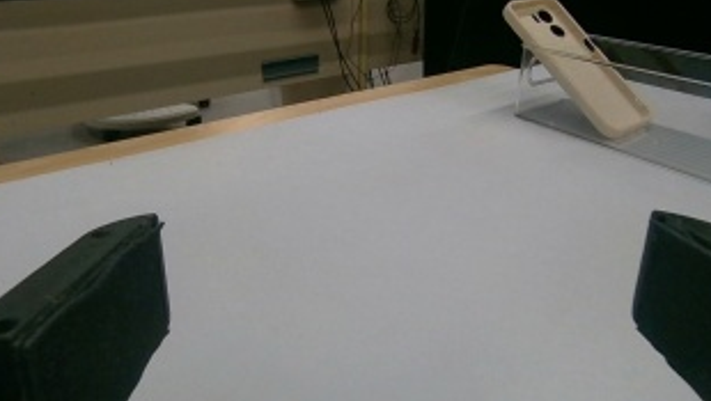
Input: Of the case @ (576, 65) and the spot at (466, 250), which one is farther from the camera?
A: the spot at (466, 250) B: the case @ (576, 65)
Output: B
Input: Estimate the camera's range to the spot at (138, 184).
A: 14.8 inches B: 22.8 inches C: 35.2 inches
Output: A
Input: In this picture, how far from the camera is the spot at (292, 1)?
A: 33.6 inches B: 60.8 inches C: 18.5 inches
Output: B
Input: From the viewpoint of this shot, is the spot at (356, 85) under 43 inches away?
A: No B: Yes
Output: A
Input: how far between the spot at (574, 276) and the case @ (576, 65)
A: 11.1 inches B: 53.4 inches C: 24.4 inches
Output: A
